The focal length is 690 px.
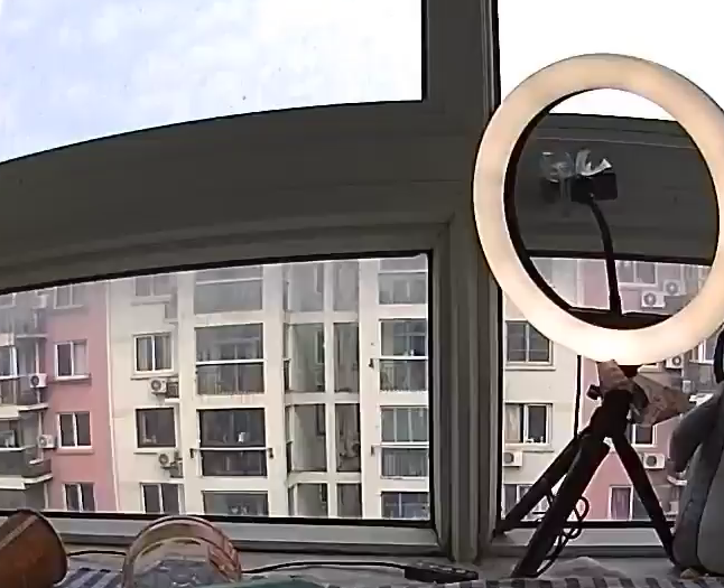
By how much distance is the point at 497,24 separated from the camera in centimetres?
72.3

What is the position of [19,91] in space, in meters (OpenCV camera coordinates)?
(-0.441, -0.292, 0.804)

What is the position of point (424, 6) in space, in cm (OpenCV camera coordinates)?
(5.9, -32.2, 71.4)

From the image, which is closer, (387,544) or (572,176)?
(572,176)

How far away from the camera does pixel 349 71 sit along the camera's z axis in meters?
0.730

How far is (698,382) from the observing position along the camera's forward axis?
0.635m

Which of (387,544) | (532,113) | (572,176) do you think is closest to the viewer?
(532,113)

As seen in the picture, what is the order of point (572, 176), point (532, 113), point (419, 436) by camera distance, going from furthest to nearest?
1. point (419, 436)
2. point (572, 176)
3. point (532, 113)

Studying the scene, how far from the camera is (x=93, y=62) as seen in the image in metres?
0.787

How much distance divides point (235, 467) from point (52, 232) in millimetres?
350

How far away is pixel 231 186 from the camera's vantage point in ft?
2.326

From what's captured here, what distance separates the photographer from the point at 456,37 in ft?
2.291

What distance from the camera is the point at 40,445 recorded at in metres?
0.797

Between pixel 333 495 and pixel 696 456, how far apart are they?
1.270 ft

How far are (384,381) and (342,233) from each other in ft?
0.538

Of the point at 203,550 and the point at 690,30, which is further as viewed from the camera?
the point at 690,30

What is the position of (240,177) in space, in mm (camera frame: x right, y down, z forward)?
(-125, -125, 708)

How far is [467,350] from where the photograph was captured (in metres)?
0.658

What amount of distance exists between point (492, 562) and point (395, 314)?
27.8 centimetres

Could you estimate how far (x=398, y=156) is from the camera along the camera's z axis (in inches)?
26.91

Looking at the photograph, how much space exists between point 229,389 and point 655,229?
47.8 centimetres

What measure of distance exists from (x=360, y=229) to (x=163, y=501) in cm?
38.6

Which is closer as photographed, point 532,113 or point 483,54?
point 532,113
